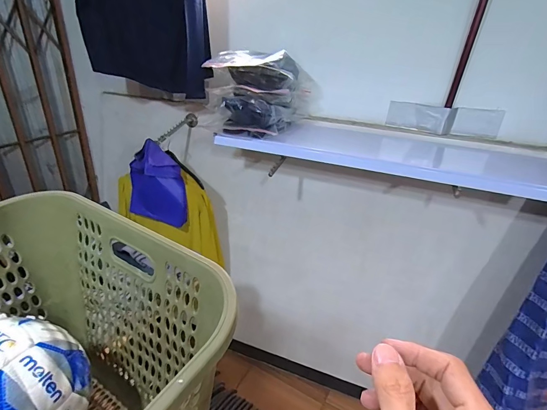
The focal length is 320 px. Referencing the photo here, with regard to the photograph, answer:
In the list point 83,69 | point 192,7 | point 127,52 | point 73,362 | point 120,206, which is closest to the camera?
point 73,362

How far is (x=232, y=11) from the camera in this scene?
4.262ft

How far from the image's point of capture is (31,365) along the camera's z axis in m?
0.370

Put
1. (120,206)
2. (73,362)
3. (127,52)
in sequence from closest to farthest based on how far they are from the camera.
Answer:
(73,362)
(127,52)
(120,206)

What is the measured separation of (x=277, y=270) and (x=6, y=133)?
4.935 feet

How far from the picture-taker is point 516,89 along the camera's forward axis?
1.067 metres

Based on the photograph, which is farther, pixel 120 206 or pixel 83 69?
pixel 83 69

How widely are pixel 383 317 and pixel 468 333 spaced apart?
13.05 inches

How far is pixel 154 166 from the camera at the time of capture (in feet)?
4.068

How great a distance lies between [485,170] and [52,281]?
1372 mm

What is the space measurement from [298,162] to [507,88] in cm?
77.0

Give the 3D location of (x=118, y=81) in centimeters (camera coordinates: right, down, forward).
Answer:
(-76.5, -61.0, 157.1)

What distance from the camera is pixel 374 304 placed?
1456 mm

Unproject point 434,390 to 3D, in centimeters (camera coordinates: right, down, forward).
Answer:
(10.8, 12.5, 21.3)

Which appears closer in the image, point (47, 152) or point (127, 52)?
point (127, 52)

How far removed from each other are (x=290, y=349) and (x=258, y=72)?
51.68 inches

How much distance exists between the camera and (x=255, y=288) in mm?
1639

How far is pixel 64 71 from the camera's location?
169.9 cm

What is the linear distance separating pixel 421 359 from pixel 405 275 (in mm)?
1272

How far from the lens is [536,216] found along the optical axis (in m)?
1.118

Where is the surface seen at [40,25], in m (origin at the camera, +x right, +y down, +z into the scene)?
(-1.130, -0.870, 1.541)

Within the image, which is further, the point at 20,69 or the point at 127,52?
the point at 20,69

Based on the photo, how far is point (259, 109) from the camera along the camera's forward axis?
1.060m
